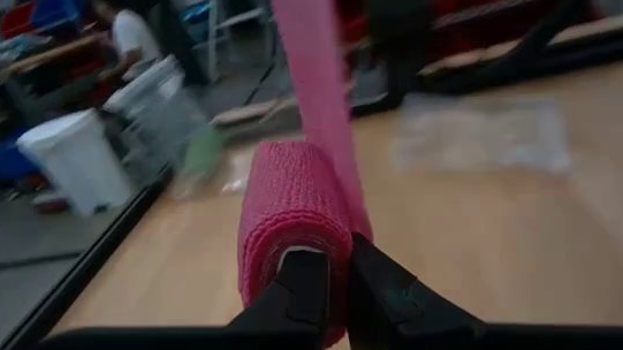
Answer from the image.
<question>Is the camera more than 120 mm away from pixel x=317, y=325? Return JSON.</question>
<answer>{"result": false}</answer>
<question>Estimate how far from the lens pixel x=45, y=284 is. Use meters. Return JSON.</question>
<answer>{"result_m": 1.846}</answer>
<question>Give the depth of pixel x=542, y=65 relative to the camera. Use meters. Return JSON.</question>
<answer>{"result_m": 0.495}</answer>
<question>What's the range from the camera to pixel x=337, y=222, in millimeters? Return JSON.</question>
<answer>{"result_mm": 92}</answer>
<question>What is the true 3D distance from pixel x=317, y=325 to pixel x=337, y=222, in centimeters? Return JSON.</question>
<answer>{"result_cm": 3.6}</answer>
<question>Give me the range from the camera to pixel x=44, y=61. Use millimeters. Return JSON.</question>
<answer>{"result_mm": 2817}</answer>
